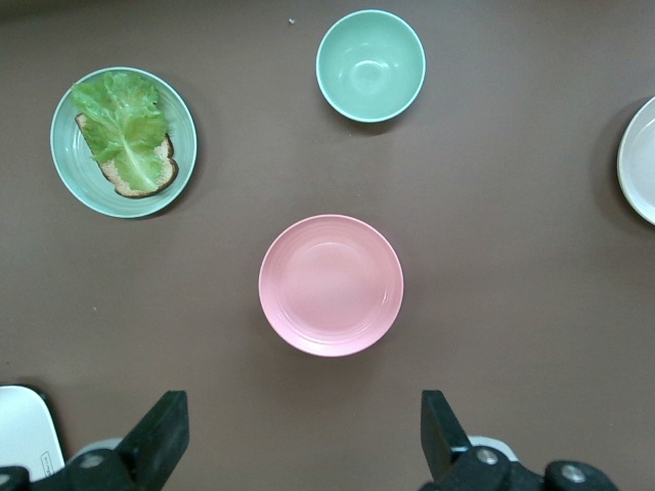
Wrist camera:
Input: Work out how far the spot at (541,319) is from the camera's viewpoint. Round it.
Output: 56 centimeters
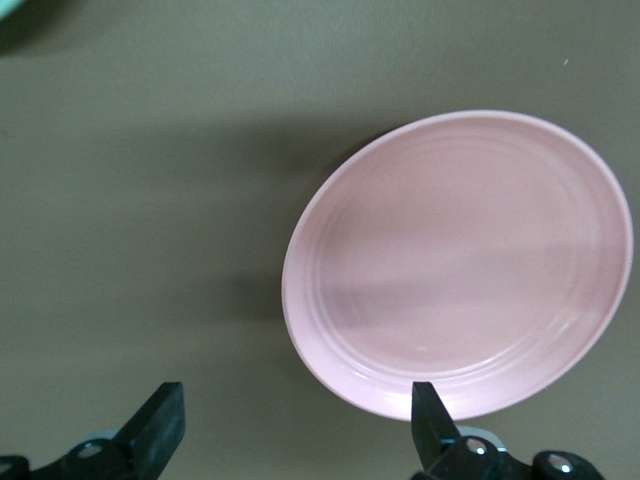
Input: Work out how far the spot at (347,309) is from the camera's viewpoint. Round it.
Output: 25 centimeters
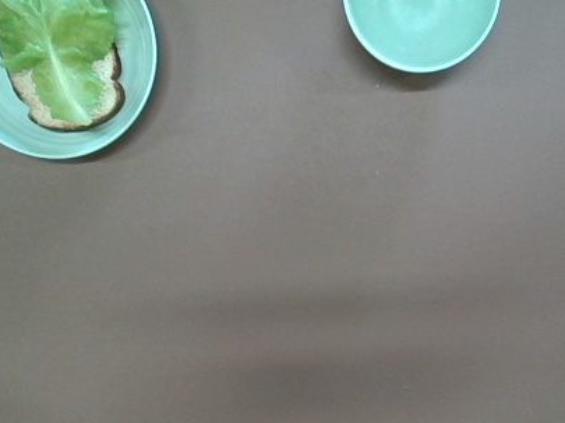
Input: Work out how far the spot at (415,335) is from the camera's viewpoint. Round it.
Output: 54 centimeters
